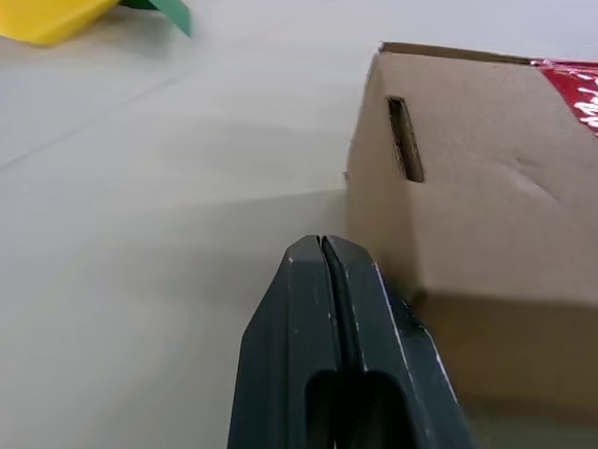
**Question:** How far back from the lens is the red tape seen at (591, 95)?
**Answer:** Depth: 12.0 cm.

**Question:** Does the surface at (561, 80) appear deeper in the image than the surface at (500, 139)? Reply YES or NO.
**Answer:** YES

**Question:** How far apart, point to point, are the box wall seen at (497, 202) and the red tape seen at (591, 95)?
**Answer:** Just about 6.8 cm.

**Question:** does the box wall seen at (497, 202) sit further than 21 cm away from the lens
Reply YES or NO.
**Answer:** NO

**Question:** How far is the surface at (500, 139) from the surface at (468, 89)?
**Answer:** Around 2.4 cm, point to point.

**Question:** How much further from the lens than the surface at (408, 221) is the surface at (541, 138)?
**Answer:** About 2.3 cm further away.

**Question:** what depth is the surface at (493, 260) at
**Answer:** The camera is 7.2 cm from the surface at (493, 260).

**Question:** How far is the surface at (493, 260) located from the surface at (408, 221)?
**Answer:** About 1.7 cm apart.

